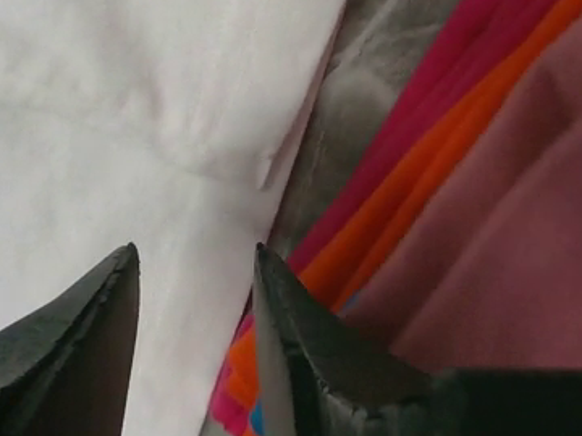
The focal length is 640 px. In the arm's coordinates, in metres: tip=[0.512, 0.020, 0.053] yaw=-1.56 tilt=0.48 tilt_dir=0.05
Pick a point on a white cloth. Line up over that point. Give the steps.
White cloth: pixel (7, 39)
Going straight down, the gripper lands at: (202, 202)
Offset right in the picture ≈ -0.049 m
Offset up in the picture ≈ 0.046 m
Picture right, in the arm's axes = (cos(yaw), sin(yaw)) = (cos(-1.56), sin(-1.56)) = (0.011, -1.000)
Picture up, in the arm's axes = (-sin(yaw), cos(yaw)) = (1.000, 0.011)
Move = offset right · picture right + offset up · picture up = -0.049 · (0.011, -1.000) + 0.046 · (1.000, 0.011) = (0.045, 0.050) m
Target = tip + move = (0.512, 0.020) + (0.045, 0.050) = (0.557, 0.070) m
Length of the move = √(0.045² + 0.050²) = 0.067 m
Already lined up (within 0.02 m)? 0.067 ≥ 0.02, so no
